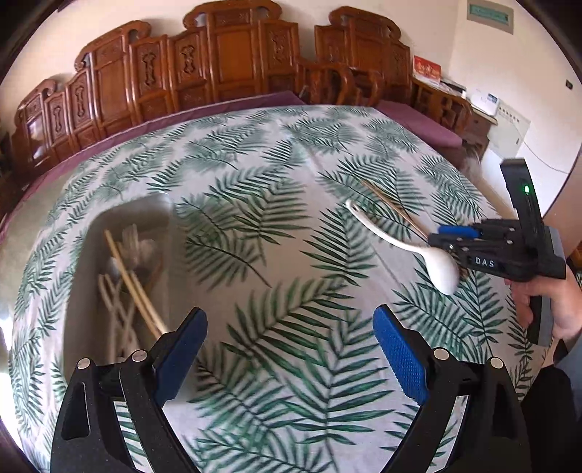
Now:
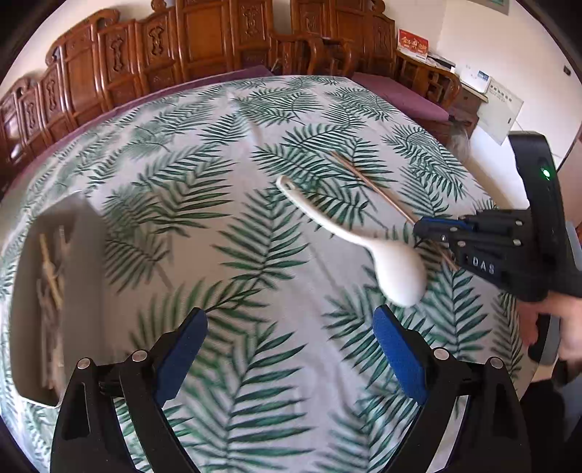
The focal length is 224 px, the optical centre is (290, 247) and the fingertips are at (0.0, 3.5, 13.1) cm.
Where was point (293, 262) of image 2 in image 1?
[367, 265]
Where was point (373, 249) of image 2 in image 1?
[423, 254]
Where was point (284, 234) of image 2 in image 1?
[357, 244]
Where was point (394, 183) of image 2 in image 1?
[428, 207]
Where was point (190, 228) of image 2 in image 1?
[278, 237]
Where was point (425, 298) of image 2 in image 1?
[458, 293]
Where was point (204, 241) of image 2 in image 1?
[294, 248]
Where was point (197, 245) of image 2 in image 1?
[287, 250]
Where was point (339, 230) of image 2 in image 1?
[396, 241]
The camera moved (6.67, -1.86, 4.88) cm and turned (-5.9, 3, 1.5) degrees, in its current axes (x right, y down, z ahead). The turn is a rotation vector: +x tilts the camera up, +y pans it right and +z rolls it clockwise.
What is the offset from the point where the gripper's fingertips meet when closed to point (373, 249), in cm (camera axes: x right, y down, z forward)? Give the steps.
In image 1: (423, 254)
Lens distortion: too large to triangulate
Depth ≈ 17.5 cm
Right of the camera ≈ 6.8 cm
Down from the camera ≈ 0.1 cm
From the fingertips = (right, down, depth) - fingertips = (6.8, 0.1, 17.5) - (0.0, 3.5, 13.1) = (6.8, -3.4, 4.4) cm
If I closed now, would that point be between the fingertips? no
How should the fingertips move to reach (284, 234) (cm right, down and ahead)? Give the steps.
In image 1: (357, 244)
Lens distortion: small
Without the rotation = (357, 244) rotated by (5.9, -3, -1.5) degrees = (344, 219)
Parallax in x = 344 - 284 = 60 px
Pixels from centre = 344 - 290 = 54 px
Depth = (focal length × move right - pixels from centre × move ahead) / parallax = (224 × 6.67 - 54 × 4.88) / 60 = (1494.08 - 263.52) / 60 = 1230.56 / 60 = 20.5 cm
Right of the camera = (x - centre x) × depth / focal length = (284 - 290) × 20.5 / 224 = -0.5 cm
Down from the camera = (y - centre y) × depth / focal length = (234 - 247) × 20.5 / 224 = -1.2 cm
From the fingertips = (right, down, depth) - fingertips = (-0.5, -1.2, 20.5) - (0.0, 3.5, 13.1) = (-0.5, -4.7, 7.4) cm
If I closed now, would that point be between the fingertips? no
